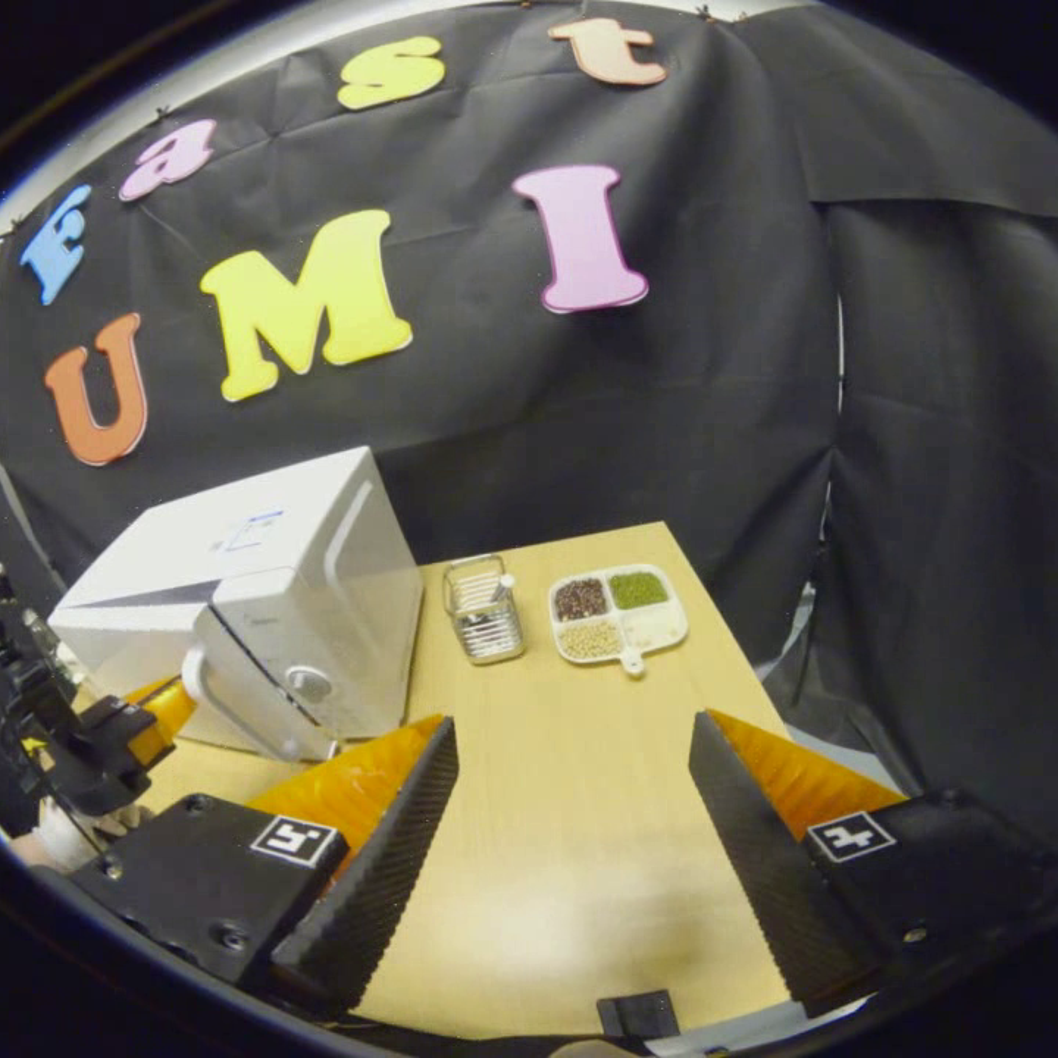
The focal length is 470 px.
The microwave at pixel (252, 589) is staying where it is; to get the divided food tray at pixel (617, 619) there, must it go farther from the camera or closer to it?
closer
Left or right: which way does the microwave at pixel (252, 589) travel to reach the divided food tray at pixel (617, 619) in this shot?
right
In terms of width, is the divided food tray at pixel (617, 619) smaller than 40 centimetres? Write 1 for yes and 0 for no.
1
